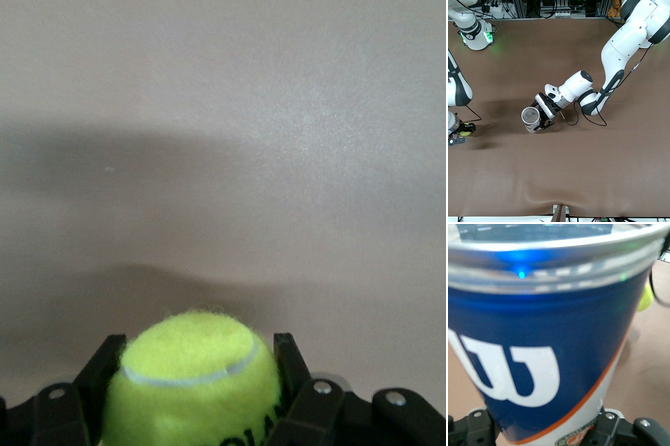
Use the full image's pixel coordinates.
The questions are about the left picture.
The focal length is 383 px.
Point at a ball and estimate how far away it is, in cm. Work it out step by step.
Pixel: (192, 377)
Opposite edges: (111, 378), (280, 378)
Size in pixels = 280 - 111 = 169 px
True size ≈ 5.6 cm
Depth = focal length * true size / size in pixels = 383 * 5.6 / 169 = 12.7 cm
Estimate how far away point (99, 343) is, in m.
0.206
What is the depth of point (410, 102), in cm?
19.2
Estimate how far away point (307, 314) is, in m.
0.209
